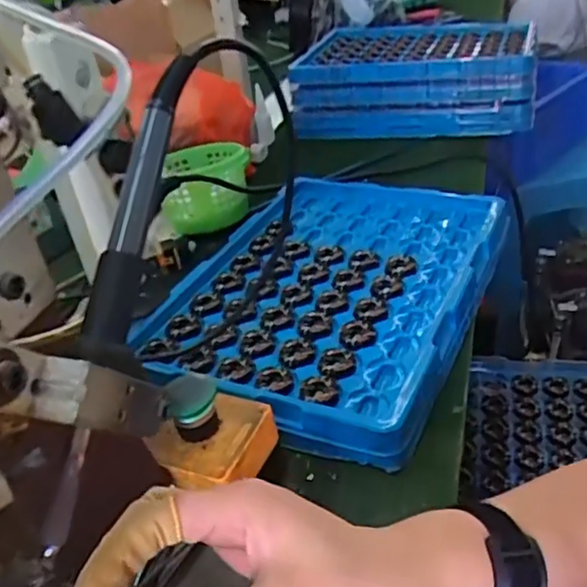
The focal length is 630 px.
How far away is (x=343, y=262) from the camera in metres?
0.64

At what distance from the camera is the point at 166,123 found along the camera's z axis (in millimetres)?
261

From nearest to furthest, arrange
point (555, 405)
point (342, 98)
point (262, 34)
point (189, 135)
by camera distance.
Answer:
point (555, 405)
point (189, 135)
point (342, 98)
point (262, 34)

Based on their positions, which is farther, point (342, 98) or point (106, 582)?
point (342, 98)

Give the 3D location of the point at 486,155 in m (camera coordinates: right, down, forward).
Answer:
(0.281, -0.201, 0.909)

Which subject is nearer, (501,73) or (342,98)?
(501,73)

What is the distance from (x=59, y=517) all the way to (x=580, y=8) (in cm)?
213.0

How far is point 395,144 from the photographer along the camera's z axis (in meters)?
0.98

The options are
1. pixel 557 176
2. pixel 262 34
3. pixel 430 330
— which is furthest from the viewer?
pixel 262 34

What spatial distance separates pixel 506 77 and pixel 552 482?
2.267ft

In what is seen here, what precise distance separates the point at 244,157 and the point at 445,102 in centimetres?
35.1

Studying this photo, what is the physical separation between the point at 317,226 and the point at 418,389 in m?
0.30

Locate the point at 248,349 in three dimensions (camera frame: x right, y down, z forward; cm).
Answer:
(-3.9, 4.9, 55.0)

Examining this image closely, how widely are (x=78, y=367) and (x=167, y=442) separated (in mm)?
233

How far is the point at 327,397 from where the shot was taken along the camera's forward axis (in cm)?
49.4

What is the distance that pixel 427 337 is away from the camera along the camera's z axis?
52.2cm

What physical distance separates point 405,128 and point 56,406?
0.86 meters

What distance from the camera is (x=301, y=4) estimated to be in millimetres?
1386

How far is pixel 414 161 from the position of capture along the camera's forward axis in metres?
0.90

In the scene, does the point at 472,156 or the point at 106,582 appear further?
the point at 472,156

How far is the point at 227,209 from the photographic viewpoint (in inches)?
30.19

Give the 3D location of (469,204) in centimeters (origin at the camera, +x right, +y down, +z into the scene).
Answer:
(19.9, -10.1, 70.6)

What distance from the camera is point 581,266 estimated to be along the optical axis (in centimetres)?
100.8
